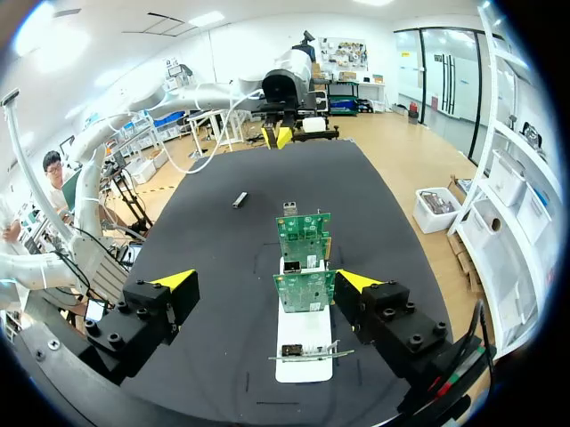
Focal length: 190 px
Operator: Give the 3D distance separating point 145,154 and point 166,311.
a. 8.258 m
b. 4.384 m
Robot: b
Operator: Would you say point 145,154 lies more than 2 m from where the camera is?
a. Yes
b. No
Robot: a
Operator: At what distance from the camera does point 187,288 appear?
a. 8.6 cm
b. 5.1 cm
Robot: a
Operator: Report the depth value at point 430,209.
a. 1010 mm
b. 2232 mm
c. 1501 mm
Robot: a
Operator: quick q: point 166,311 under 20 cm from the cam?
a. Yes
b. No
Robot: a
